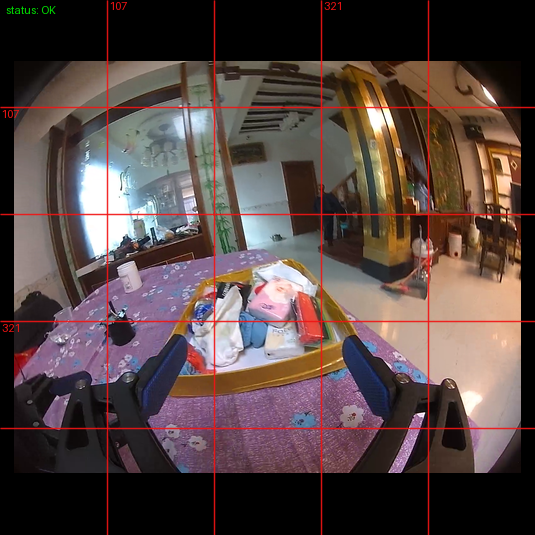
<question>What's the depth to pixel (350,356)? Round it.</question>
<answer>9 cm</answer>
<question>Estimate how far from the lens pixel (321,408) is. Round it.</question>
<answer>15 cm</answer>
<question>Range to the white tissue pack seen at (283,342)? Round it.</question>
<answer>23 cm</answer>
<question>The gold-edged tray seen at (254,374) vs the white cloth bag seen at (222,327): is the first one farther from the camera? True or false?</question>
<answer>False</answer>
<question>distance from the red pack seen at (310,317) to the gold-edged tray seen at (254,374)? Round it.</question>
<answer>10 cm</answer>
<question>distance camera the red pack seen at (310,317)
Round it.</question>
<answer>23 cm</answer>
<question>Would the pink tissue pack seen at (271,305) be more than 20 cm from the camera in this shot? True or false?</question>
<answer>True</answer>
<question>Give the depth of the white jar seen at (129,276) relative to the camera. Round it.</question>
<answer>62 cm</answer>
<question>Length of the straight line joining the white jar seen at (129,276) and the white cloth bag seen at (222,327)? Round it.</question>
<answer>59 cm</answer>
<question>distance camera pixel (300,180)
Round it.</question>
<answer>461 cm</answer>
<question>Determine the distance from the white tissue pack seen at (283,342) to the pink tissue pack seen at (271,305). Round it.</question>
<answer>6 cm</answer>
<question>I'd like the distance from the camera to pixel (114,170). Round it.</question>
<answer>107 cm</answer>
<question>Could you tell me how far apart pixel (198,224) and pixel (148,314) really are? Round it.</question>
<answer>105 cm</answer>
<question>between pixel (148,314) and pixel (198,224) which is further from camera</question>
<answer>Pixel (198,224)</answer>
